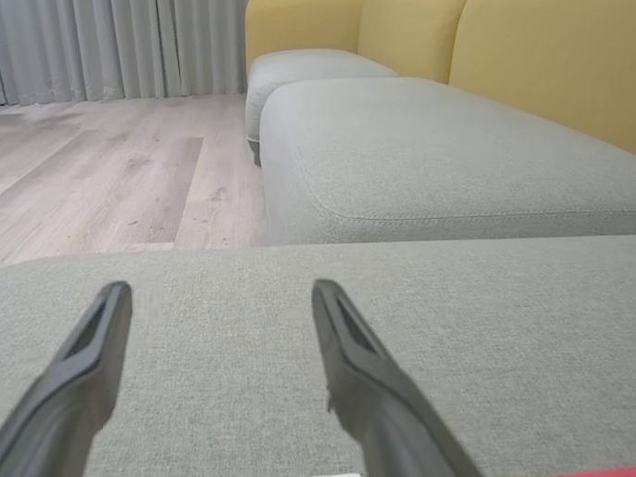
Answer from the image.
Input: For point <629, 371> and point <202, 129>, whose distance to the camera is larger?
Output: point <202, 129>
Input: When you look at this photo, can you tell me which of the two, point <635, 117> or point <487, 179>, is positioned farther away from the camera that took it?
Output: point <635, 117>
Input: please estimate depth for point <149, 356>
(in mm)
Output: 265 mm
Input: Find which of point <109, 16> and point <38, 451> lies farther from the camera.
Output: point <109, 16>
Input: How far are point <109, 16> and point <149, 356> from each other (mm)?
Output: 3626 mm
